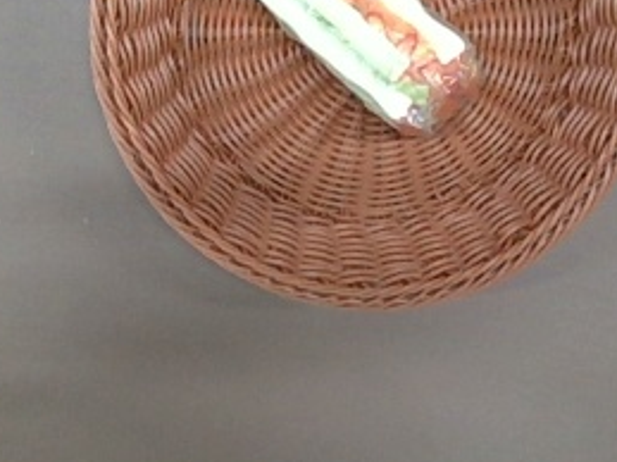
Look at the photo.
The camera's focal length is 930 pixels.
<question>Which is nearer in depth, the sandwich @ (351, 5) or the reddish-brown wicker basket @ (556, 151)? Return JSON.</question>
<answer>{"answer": "sandwich"}</answer>
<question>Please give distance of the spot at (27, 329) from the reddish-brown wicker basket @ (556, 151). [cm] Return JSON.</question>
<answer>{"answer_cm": 33.4}</answer>
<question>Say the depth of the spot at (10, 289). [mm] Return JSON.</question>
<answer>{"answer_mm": 562}</answer>
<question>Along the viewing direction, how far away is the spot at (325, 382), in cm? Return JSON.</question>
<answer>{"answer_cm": 58.4}</answer>
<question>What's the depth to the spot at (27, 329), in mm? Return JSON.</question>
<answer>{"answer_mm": 570}</answer>
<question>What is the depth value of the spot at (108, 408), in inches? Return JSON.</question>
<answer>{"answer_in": 23.1}</answer>
